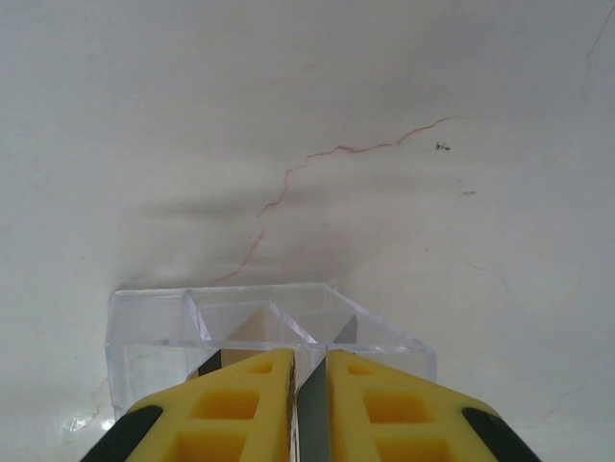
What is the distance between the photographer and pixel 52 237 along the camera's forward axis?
0.155 m

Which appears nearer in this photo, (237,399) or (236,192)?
(237,399)

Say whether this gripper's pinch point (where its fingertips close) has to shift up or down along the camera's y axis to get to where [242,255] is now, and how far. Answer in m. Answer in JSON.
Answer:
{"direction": "up", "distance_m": 0.023}

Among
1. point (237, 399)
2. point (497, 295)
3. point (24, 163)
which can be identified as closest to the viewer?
point (237, 399)

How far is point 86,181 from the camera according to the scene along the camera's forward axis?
15.3 centimetres

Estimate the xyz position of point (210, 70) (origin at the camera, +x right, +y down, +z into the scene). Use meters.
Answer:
(-0.038, -0.064, 0.150)

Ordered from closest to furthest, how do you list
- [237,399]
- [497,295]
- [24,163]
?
[237,399] < [24,163] < [497,295]

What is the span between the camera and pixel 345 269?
0.167 m

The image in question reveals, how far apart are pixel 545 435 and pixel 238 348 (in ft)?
0.563

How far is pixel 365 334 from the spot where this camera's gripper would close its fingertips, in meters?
0.082

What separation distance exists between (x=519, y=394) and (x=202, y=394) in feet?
0.571

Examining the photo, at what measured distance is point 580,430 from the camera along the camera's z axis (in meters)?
0.187

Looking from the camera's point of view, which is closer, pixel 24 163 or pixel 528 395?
pixel 24 163

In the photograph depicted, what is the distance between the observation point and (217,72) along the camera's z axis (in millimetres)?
151

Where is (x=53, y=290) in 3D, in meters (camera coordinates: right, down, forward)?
(-0.107, 0.025, 0.158)

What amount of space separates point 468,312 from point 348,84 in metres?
0.115

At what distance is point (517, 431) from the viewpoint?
0.185 metres

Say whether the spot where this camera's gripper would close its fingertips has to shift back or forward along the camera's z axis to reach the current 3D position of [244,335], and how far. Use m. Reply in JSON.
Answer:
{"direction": "forward", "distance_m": 0.040}

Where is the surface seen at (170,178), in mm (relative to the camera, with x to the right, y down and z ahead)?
(-56, -22, 155)

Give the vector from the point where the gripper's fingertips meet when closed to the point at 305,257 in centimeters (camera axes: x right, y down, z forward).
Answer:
(-0.2, -2.2, 7.1)

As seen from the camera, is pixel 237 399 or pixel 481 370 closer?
pixel 237 399

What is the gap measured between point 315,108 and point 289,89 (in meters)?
0.013

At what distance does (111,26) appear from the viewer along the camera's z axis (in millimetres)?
145

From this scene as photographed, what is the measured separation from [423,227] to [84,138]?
14.6cm

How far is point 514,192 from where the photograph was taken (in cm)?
16.7

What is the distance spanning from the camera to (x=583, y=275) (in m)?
0.176

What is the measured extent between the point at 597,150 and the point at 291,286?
0.490 feet
